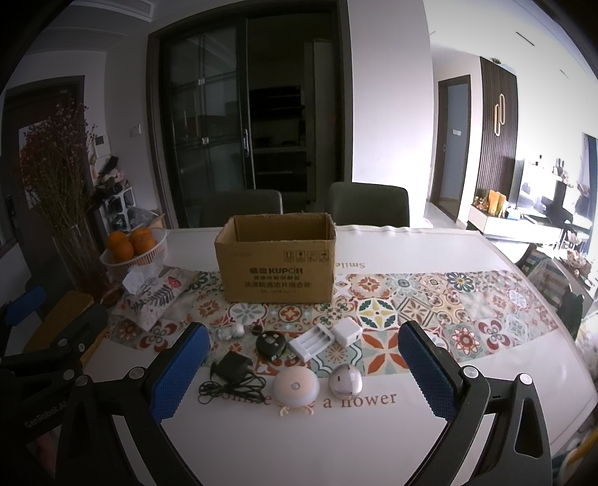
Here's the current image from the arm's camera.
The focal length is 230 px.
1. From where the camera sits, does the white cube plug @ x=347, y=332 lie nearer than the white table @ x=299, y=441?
No.
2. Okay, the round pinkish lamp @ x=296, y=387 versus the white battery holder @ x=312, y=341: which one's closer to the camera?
The round pinkish lamp.
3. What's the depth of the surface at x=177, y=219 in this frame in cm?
185.4 cm.
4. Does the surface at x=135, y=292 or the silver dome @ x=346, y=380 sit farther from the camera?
The surface at x=135, y=292.
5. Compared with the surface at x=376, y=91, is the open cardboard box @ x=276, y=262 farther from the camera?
No.
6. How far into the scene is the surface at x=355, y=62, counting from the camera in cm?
108.1 cm.
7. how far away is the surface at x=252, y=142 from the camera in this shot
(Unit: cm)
166.1 cm.
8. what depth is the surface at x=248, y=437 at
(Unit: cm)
24.8 cm.
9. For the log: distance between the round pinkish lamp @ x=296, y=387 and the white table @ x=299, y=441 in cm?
8.5 cm.
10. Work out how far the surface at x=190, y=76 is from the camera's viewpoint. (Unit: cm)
122.1 cm.
